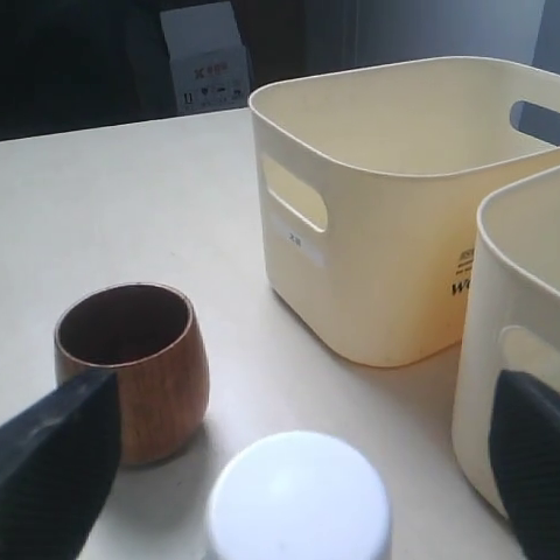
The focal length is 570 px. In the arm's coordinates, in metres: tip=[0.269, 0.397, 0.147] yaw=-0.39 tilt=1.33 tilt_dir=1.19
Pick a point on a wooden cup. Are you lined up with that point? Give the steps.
Wooden cup: pixel (135, 331)
Spot straight below the gripper: (310, 461)
Gap right in the image: about -0.099 m
Gap up in the image: about 0.166 m
Image right, in the arm's axes = (cos(yaw), sin(yaw)) = (cos(-0.39), sin(-0.39)) = (0.925, -0.380)
Image up, in the arm's axes = (-sin(yaw), cos(yaw)) = (0.380, 0.925)
Move = gap right * image right + gap up * image up = -0.099 * (0.925, -0.380) + 0.166 * (0.380, 0.925) = (-0.028, 0.191) m
New position = tip + move = (0.269, 0.397) + (-0.028, 0.191) = (0.241, 0.588) m
Distance to move = sqrt((-0.028)^2 + 0.191^2) = 0.193 m
Lined up (within 0.02 m)? 0.193 >= 0.02, so no
